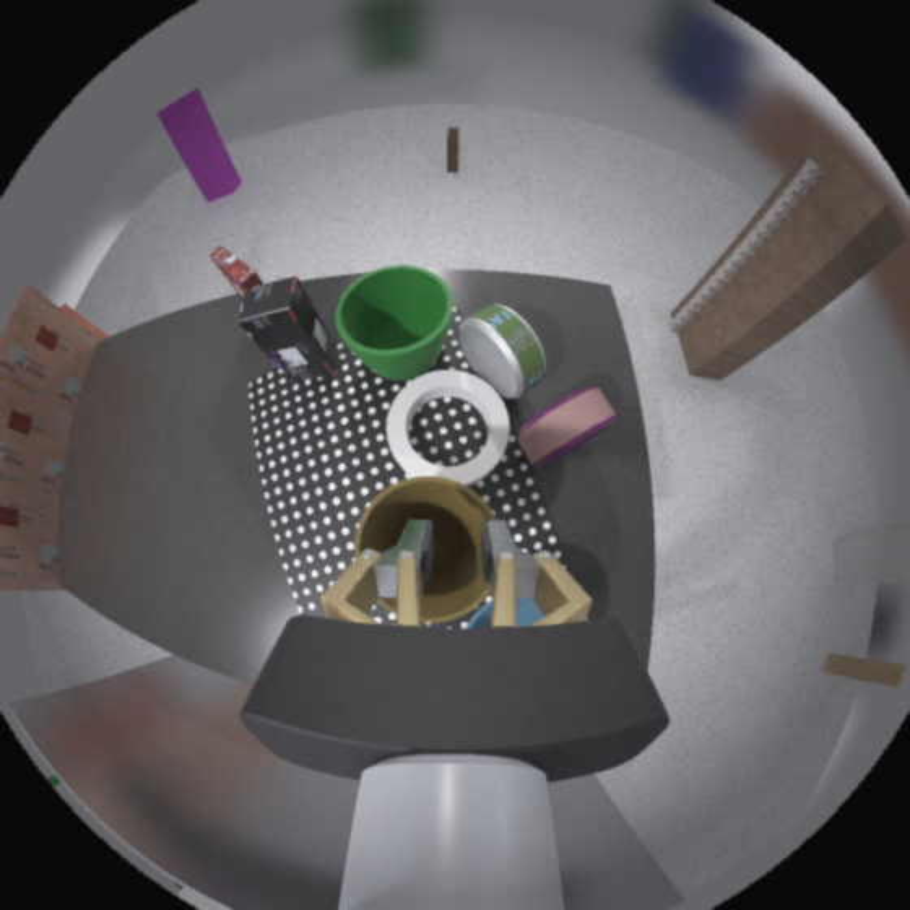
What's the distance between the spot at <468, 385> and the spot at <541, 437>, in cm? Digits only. 9.2
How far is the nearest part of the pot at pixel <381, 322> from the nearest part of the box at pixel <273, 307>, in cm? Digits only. 2.2
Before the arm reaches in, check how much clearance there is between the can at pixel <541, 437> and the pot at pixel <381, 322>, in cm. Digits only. 10.1
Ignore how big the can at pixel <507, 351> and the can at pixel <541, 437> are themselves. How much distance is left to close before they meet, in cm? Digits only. 2.8
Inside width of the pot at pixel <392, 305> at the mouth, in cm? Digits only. 9.6
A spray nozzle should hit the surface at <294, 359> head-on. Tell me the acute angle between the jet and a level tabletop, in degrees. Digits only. 0
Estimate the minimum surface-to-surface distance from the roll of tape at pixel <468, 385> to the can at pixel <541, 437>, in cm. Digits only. 0.9
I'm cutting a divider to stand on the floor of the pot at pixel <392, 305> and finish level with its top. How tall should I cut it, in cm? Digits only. 6.8
